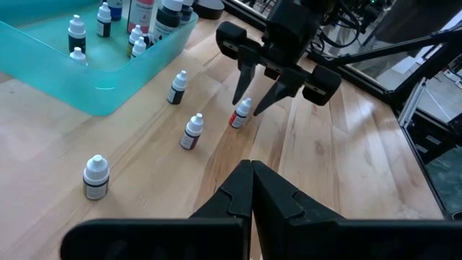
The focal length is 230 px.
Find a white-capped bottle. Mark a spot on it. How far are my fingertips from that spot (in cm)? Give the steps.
Where the fingertips would meet: pixel (254, 173), depth ≈ 11.0 cm
White-capped bottle: pixel (241, 112), depth ≈ 32.5 cm
Ahead = object depth − fingertip depth = 32.5 − 11.0 = 21.5 cm
Right of the fingertips ≈ 0.2 cm
Down from the fingertips ≈ -4.7 cm
Distance = √(ahead² + right² + down²) = √(21.5² + 0.2² + (-4.7)²) = 22.0 cm
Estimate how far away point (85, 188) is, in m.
0.193
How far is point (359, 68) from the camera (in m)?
0.777
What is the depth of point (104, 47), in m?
0.350
